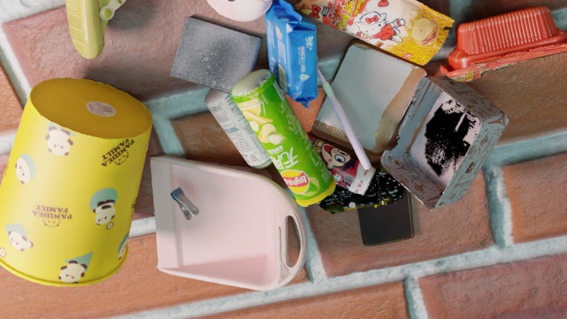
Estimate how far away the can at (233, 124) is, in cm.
112.2
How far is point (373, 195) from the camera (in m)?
1.161
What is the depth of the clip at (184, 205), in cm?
116.1
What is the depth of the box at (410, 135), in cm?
109.4
